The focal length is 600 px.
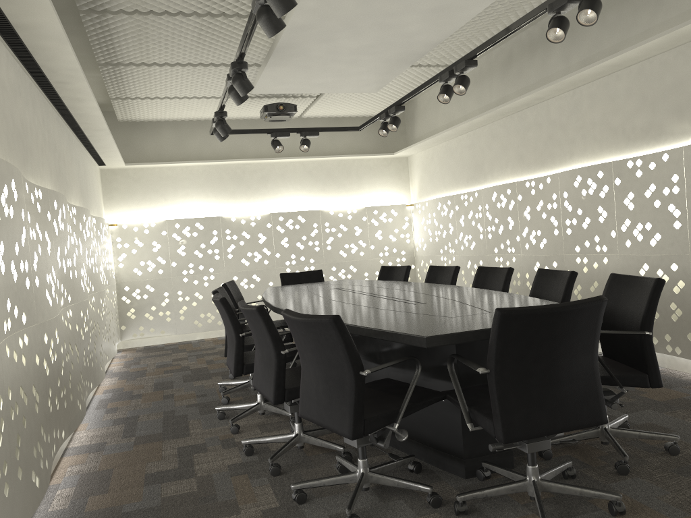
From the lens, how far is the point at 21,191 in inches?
98.0

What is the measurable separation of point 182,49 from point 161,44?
0.17 m

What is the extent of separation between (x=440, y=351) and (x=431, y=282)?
7.46ft

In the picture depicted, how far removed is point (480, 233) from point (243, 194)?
9.33 ft

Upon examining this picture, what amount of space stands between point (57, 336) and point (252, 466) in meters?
1.15

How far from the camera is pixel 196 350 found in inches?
245

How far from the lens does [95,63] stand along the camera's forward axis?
5.03m

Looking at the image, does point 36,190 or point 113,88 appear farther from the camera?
point 113,88

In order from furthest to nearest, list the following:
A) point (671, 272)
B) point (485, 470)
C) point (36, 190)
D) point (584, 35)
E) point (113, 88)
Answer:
point (113, 88) > point (584, 35) > point (671, 272) > point (36, 190) > point (485, 470)

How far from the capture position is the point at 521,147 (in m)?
5.29

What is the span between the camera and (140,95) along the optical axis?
217 inches

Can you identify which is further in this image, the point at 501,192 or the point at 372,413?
the point at 501,192

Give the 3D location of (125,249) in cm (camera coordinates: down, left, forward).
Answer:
(-10, 243, 661)

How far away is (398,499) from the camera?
7.55ft

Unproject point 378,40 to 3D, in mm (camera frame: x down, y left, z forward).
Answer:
(-1268, -190, 3465)

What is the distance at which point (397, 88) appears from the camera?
19.7 ft

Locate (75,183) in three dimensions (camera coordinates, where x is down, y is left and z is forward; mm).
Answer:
(-579, 2078, 4601)

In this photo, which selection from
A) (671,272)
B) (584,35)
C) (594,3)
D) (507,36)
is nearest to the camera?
(594,3)

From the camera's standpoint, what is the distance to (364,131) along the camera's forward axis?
7.55 metres

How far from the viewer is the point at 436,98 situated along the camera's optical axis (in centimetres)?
680

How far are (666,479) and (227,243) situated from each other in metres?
5.41

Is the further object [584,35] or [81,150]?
[81,150]

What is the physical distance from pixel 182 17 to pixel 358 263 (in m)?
4.10
